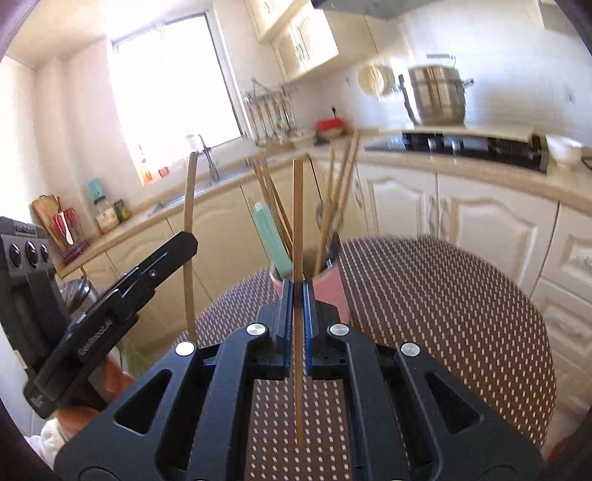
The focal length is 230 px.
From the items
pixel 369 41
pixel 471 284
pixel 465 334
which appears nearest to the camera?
pixel 465 334

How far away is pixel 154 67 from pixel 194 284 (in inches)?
67.86

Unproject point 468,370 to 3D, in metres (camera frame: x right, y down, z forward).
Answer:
(0.197, 0.165, 0.167)

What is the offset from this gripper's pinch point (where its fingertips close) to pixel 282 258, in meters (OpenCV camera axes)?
(-0.020, 0.002, 0.153)

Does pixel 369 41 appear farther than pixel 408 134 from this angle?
Yes

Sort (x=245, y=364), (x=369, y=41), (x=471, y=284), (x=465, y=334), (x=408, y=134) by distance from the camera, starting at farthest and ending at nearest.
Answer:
(x=369, y=41), (x=408, y=134), (x=471, y=284), (x=465, y=334), (x=245, y=364)

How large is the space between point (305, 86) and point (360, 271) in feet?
6.018

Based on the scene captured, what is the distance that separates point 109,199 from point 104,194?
0.063m

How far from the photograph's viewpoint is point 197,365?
0.063 meters

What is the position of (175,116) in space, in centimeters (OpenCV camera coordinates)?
(-95.1, -86.8, 144.3)

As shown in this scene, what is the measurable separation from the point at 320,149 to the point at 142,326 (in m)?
1.625

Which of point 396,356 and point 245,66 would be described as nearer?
point 396,356

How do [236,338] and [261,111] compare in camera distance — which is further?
[261,111]

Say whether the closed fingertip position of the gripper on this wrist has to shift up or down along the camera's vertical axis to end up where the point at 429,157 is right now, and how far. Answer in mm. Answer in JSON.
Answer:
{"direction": "up", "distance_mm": 264}

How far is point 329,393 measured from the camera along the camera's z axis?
20.9 centimetres

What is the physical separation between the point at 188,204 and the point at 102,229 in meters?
1.692

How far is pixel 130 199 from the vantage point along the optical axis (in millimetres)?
1389

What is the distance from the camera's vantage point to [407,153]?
0.734 meters

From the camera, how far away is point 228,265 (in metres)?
1.274

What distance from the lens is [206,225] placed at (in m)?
1.159

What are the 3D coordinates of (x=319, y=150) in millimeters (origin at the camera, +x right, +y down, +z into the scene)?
(128, -461, 1294)

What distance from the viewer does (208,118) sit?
157.8cm

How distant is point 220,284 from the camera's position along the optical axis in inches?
50.56

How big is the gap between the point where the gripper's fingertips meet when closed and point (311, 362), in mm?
61

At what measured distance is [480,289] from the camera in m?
0.259

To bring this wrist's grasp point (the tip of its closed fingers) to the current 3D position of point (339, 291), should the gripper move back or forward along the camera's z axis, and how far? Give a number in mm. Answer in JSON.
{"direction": "forward", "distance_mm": 145}

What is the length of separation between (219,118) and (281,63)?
68.9cm
